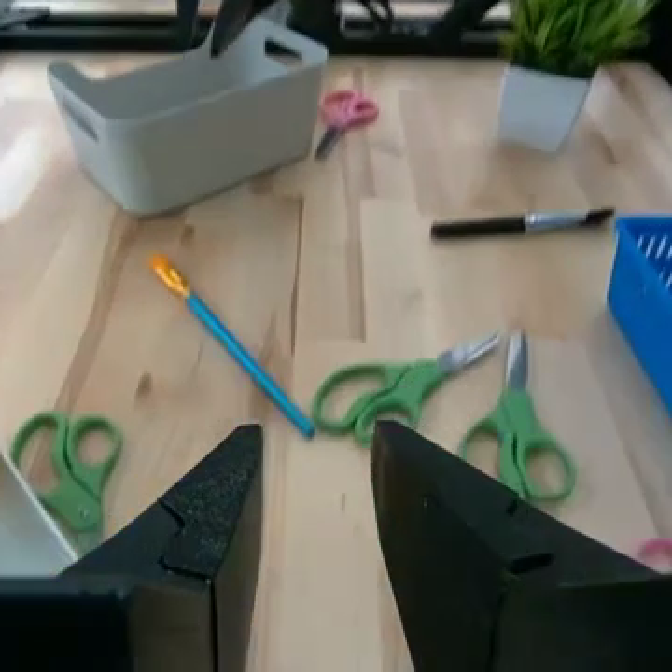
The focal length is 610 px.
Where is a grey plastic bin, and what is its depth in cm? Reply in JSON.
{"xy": [193, 122], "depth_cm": 41.9}
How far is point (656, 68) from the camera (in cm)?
63.2
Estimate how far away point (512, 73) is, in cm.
48.2
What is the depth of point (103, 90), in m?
0.501
